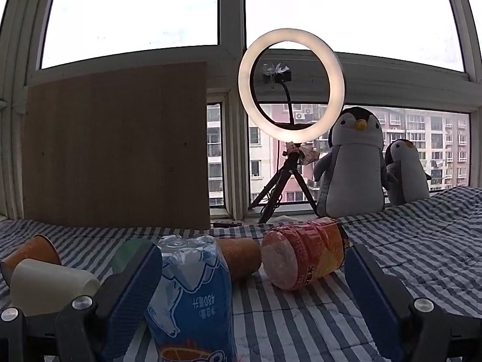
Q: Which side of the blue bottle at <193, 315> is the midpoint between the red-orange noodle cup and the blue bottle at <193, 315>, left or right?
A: right
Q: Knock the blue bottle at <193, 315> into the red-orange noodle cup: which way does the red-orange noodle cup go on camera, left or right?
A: right
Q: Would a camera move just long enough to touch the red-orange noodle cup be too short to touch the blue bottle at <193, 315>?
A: no
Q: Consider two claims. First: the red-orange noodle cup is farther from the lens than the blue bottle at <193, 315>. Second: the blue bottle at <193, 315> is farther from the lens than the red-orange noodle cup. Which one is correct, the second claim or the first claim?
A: the first claim
